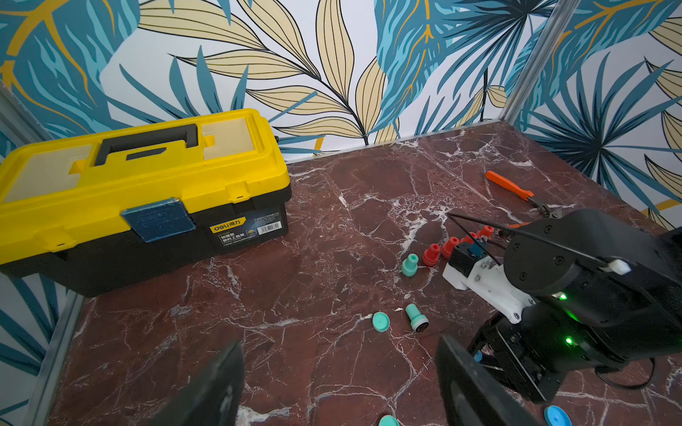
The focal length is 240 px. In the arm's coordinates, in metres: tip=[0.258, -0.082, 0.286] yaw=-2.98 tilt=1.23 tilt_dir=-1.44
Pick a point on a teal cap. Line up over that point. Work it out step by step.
Teal cap: pixel (380, 318)
Where the gripper would land: (325, 420)
Error right in the picture ≈ 0.082 m
Error up in the picture ≈ 0.116 m
Picture right, in the arm's axes = (cos(yaw), sin(yaw)) = (cos(-2.98), sin(-2.98)) = (-0.987, -0.161)
Picture up, in the arm's axes = (-sin(yaw), cos(yaw)) = (0.161, -0.987)
Move = error right × picture right + error up × picture up = 0.082 × (-0.987, -0.161) + 0.116 × (0.161, -0.987) = (-0.062, -0.128) m
New position = tip + move = (0.258, -0.082) + (-0.062, -0.128) = (0.196, -0.210) m
Length of the move = √((-0.062)² + (-0.128)²) = 0.142 m
Lined up already (within 0.02 m)? 0.142 ≥ 0.02, so no
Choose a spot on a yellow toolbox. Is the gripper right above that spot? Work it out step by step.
Yellow toolbox: pixel (124, 205)
Where the gripper would land: (325, 420)
Error right in the picture ≈ -0.260 m
Error up in the picture ≈ 0.183 m
Picture right, in the arm's axes = (cos(yaw), sin(yaw)) = (cos(-2.98), sin(-2.98)) = (-0.987, -0.161)
Picture up, in the arm's axes = (-sin(yaw), cos(yaw)) = (0.161, -0.987)
Move = error right × picture right + error up × picture up = -0.260 × (-0.987, -0.161) + 0.183 × (0.161, -0.987) = (0.286, -0.139) m
New position = tip + move = (0.258, -0.082) + (0.286, -0.139) = (0.544, -0.221) m
Length of the move = √(0.286² + (-0.139)²) = 0.318 m
Lined up (within 0.02 m)? 0.318 ≥ 0.02, so no
